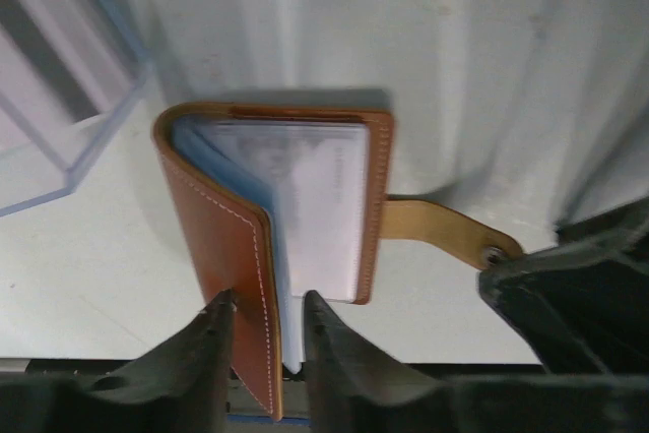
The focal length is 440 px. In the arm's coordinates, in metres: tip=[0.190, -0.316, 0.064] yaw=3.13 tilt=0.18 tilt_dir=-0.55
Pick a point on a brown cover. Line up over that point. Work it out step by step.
Brown cover: at (224, 223)
Spot straight below the gripper: (266, 300)
Gap right in the image ~ -0.012 m
Gap up in the image ~ 0.032 m
Image right, in the arm's axes = (cos(yaw), sin(yaw)) = (cos(3.13), sin(3.13)) = (-1.000, 0.012)
Image up, in the arm's axes = (-sin(yaw), cos(yaw)) = (-0.012, -1.000)
Move = gap right * image right + gap up * image up = -0.012 * (-1.000, 0.012) + 0.032 * (-0.012, -1.000) = (0.012, -0.032) m
Target = tip + move = (0.190, -0.316) + (0.012, -0.032) = (0.202, -0.348) m
Distance to move = sqrt(0.012**2 + (-0.032)**2) = 0.034 m
Lined up before moving (within 0.02 m)? 0.034 >= 0.02, so no
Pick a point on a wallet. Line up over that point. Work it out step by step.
Wallet: at (275, 170)
Spot straight below the gripper: (266, 300)
Gap right in the image ~ -0.004 m
Gap up in the image ~ 0.017 m
Image right, in the arm's axes = (cos(yaw), sin(yaw)) = (cos(3.13), sin(3.13)) = (-1.000, 0.012)
Image up, in the arm's axes = (-sin(yaw), cos(yaw)) = (-0.012, -1.000)
Move = gap right * image right + gap up * image up = -0.004 * (-1.000, 0.012) + 0.017 * (-0.012, -1.000) = (0.004, -0.017) m
Target = tip + move = (0.190, -0.316) + (0.004, -0.017) = (0.194, -0.333) m
Distance to move = sqrt(0.004**2 + (-0.017)**2) = 0.017 m
Lined up before moving (within 0.02 m)? 0.017 < 0.02, so yes
